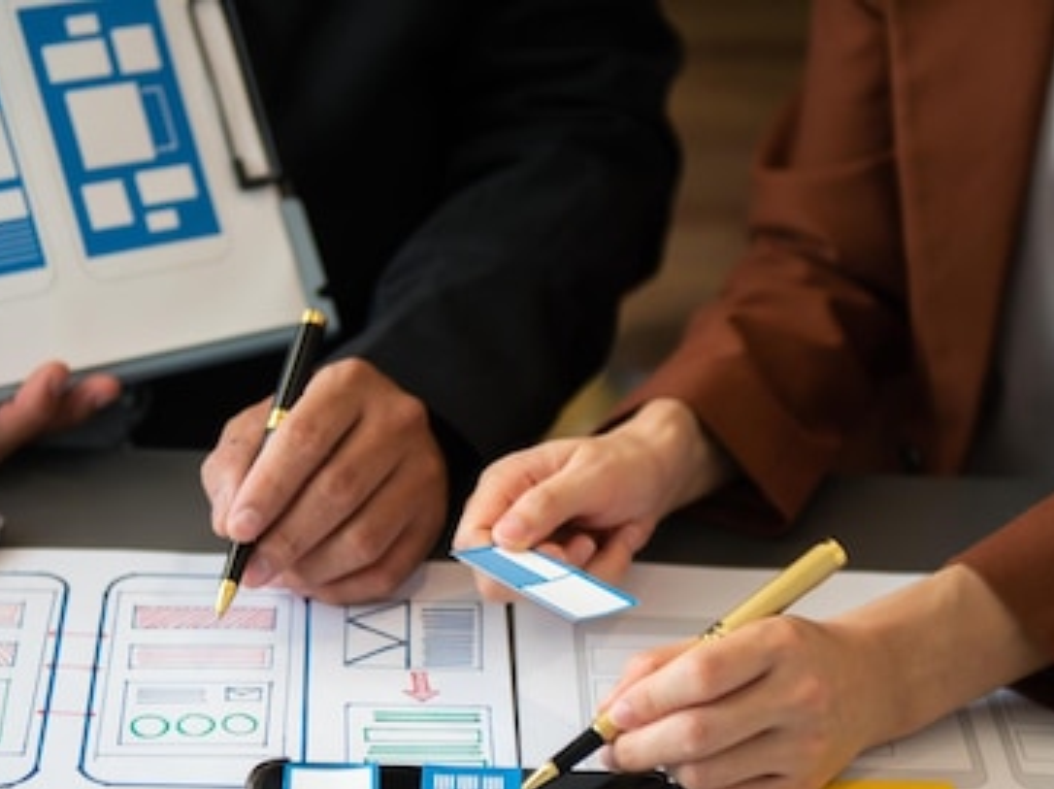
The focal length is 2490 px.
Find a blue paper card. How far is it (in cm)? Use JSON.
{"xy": [548, 583], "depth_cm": 85.4}
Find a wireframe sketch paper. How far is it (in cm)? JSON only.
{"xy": [971, 746], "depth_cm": 86.6}
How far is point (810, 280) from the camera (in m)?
1.047
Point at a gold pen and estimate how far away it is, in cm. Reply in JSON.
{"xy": [720, 627], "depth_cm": 84.2}
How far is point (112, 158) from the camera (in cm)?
96.0
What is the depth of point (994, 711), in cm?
88.3
